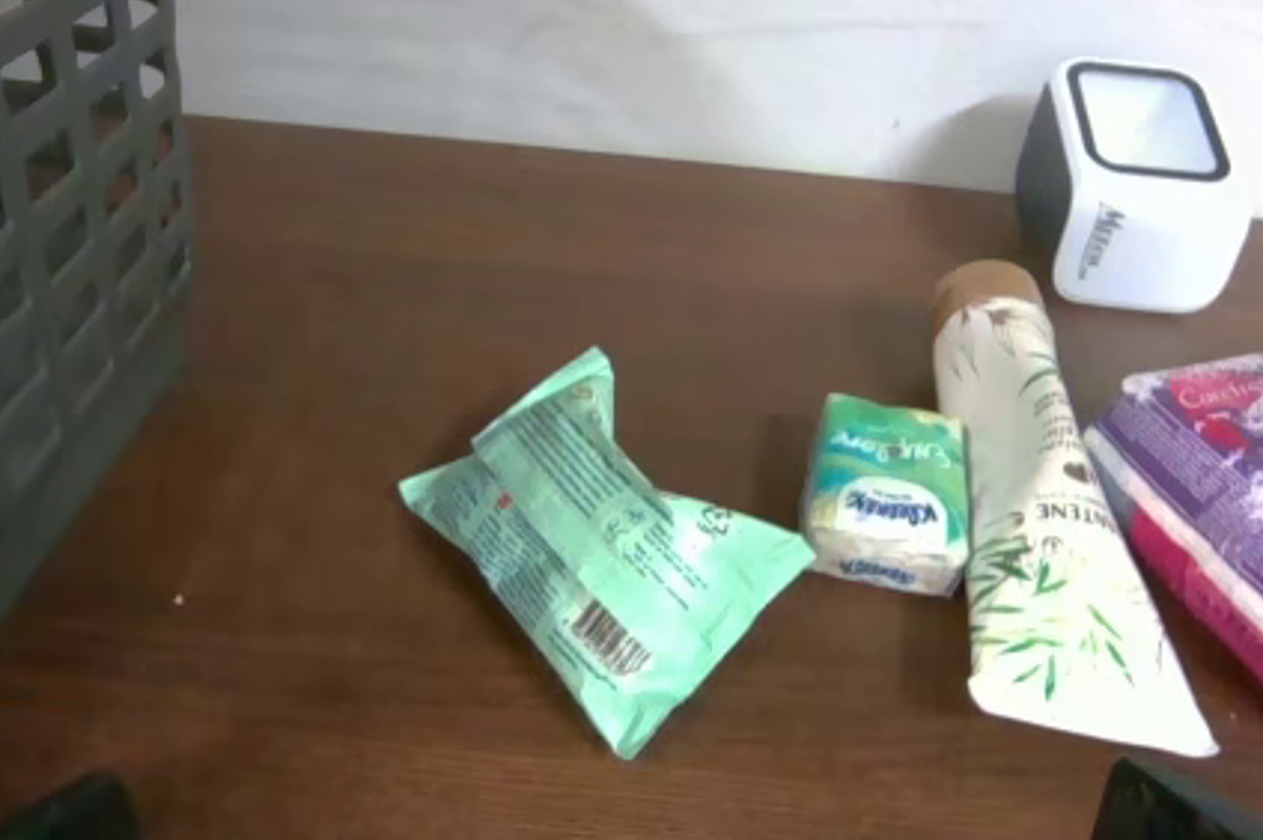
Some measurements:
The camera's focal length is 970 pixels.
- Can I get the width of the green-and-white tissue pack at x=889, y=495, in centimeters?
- 5.3 centimeters.
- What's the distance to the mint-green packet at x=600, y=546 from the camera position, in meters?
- 0.279 meters.
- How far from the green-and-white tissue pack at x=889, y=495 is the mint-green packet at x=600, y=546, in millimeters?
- 106 millimeters.
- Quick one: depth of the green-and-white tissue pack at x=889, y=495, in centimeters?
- 32.4 centimeters.
